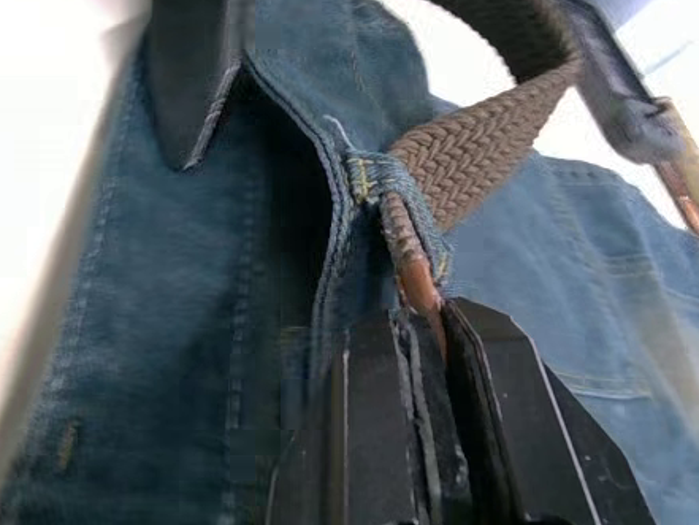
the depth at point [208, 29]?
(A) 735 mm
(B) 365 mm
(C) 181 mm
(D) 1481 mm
C
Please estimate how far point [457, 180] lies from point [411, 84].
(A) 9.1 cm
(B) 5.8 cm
A
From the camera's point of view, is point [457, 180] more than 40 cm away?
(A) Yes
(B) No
B
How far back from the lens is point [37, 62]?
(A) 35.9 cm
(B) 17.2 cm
B
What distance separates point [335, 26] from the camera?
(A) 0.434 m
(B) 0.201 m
B
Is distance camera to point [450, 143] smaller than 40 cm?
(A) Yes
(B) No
A
